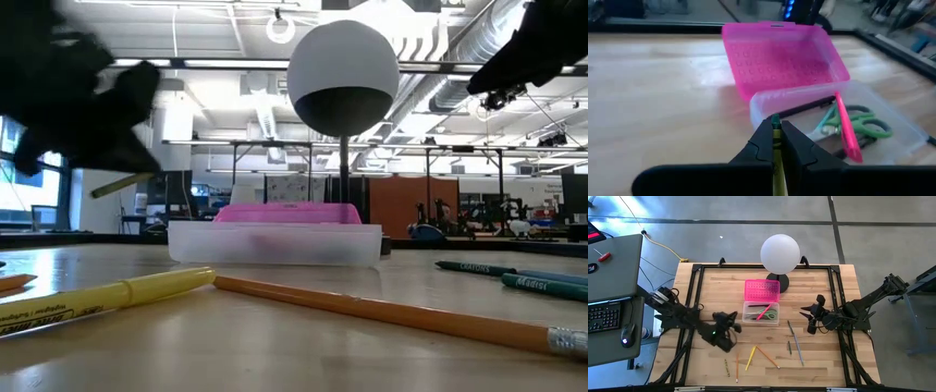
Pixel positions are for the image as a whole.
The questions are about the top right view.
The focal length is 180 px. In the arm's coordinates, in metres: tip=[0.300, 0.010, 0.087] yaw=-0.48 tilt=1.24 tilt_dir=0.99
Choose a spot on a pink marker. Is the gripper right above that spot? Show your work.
Pink marker: pixel (847, 130)
Going straight down, the gripper lands at: (747, 194)
Error right in the image ≈ 0.114 m
Error up in the image ≈ 0.071 m
Image right, in the arm's axes = (cos(yaw), sin(yaw)) = (cos(-0.48), sin(-0.48)) = (0.887, -0.462)
Image up, in the arm's axes = (-sin(yaw), cos(yaw)) = (0.462, 0.887)
Move = error right × image right + error up × image up = 0.114 × (0.887, -0.462) + 0.071 × (0.462, 0.887) = (0.134, 0.010) m
Goal = tip + move = (0.300, 0.010) + (0.134, 0.010) = (0.434, 0.020) m
Length of the move = √(0.134² + 0.010²) = 0.134 m
Lined up (within 0.02 m)? 0.134 ≥ 0.02, so no
